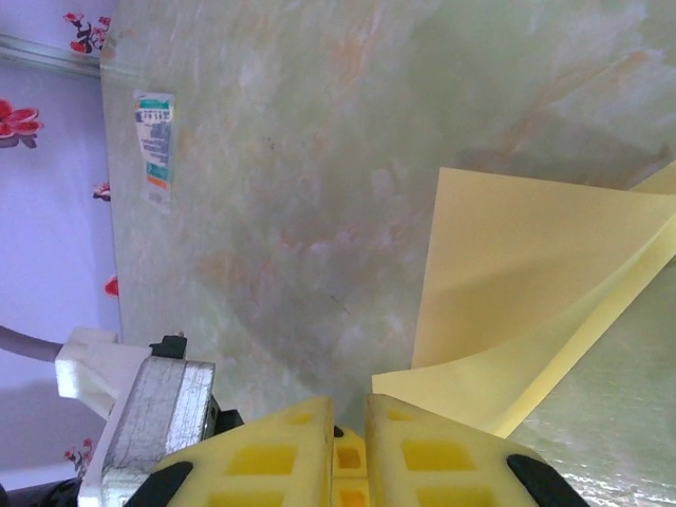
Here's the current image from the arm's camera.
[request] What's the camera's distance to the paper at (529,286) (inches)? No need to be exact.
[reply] 6
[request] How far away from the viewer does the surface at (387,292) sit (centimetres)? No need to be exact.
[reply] 20
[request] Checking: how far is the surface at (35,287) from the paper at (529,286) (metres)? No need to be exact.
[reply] 0.75
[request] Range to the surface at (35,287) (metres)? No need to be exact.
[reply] 0.65
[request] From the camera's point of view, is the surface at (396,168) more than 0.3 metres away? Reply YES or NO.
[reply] NO.
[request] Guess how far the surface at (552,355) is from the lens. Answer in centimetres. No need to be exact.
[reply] 14
